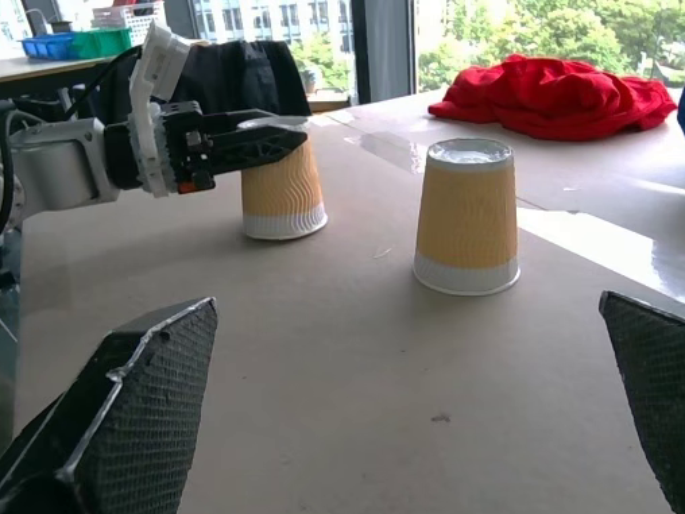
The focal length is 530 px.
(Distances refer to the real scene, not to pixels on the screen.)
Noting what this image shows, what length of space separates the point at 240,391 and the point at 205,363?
19.0cm

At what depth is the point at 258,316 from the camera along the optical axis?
0.338 meters

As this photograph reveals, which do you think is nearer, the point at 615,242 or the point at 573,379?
the point at 573,379

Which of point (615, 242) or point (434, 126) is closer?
point (615, 242)

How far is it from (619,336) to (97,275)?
0.386 meters

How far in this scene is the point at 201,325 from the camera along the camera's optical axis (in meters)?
0.093

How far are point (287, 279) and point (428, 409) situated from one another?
15.6cm

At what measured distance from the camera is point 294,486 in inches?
8.78

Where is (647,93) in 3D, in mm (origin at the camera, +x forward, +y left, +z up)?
(595, -350, 187)

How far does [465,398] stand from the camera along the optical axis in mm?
256

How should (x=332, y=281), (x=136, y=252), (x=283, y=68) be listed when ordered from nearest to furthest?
(x=332, y=281)
(x=136, y=252)
(x=283, y=68)

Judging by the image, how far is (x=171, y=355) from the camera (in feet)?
0.267

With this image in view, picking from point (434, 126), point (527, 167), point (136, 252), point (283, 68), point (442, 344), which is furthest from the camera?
point (283, 68)

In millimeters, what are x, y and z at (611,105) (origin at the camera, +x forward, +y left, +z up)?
(572, -296, 166)

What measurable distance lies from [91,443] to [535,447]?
0.680ft

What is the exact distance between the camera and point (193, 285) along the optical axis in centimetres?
37.8

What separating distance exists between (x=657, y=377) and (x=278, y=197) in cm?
35.6

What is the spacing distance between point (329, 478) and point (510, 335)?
5.16 inches

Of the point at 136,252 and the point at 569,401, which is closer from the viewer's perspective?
the point at 569,401

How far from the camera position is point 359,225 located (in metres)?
0.441

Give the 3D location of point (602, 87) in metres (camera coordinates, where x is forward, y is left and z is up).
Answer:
(0.568, -0.283, 0.185)

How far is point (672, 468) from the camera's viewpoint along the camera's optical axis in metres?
0.078

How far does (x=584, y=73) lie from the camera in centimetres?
61.1
